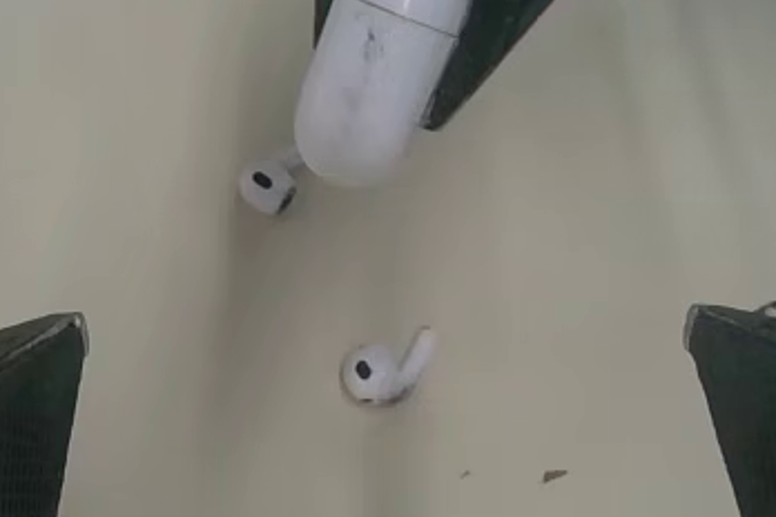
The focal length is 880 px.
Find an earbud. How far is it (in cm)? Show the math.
Pixel: (375, 382)
Endpoints: (345, 385), (432, 358)
Apparent size = sqrt((432 - 345)^2 + (385 - 358)^2) = 91 px
Physical size: about 2.3 cm
Depth = focal length * physical size / apparent size = 880 * 2.3 / 91 = 22.2 cm
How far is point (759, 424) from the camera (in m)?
0.09
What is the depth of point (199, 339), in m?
0.22
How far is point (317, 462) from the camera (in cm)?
20.8
